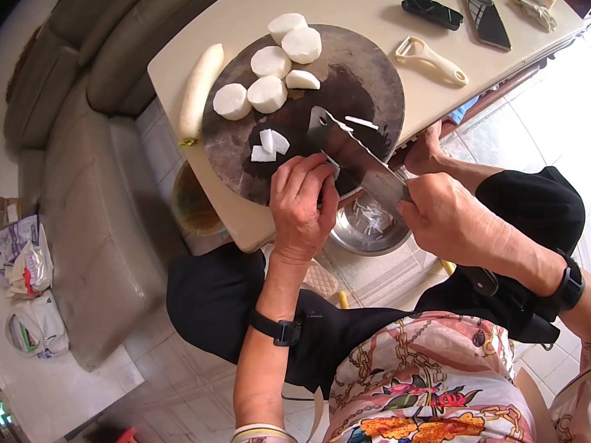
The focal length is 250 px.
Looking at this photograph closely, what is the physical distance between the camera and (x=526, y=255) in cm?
13.3

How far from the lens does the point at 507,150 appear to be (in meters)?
0.63

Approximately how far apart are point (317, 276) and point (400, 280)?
28.1cm

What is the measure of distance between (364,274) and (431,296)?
1.234 ft

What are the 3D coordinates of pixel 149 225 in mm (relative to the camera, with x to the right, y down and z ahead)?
(-545, 6, 817)

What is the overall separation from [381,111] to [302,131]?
0.11 metres

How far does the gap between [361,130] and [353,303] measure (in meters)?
0.65

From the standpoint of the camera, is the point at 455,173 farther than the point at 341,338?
Yes

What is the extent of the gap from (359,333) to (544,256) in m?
0.34

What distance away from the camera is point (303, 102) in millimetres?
327

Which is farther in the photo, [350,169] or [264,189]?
[264,189]

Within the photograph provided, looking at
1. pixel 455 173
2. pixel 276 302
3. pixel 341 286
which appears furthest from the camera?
pixel 341 286

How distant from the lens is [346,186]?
312 mm

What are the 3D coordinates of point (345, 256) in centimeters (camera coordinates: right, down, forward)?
(16.6, 11.8, 82.2)

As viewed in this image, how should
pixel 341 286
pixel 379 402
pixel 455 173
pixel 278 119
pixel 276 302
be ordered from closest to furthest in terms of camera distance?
1. pixel 379 402
2. pixel 276 302
3. pixel 278 119
4. pixel 455 173
5. pixel 341 286

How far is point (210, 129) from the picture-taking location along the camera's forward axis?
1.216ft

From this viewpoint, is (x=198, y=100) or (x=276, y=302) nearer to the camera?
(x=276, y=302)

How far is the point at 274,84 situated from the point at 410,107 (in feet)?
0.66

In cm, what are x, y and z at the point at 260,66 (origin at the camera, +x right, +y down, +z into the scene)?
(-5.7, -22.8, 31.7)

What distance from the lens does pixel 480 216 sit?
0.16m

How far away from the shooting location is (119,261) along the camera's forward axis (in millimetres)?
605

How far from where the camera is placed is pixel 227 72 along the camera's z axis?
1.197 ft

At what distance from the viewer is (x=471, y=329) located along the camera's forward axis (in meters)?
0.29
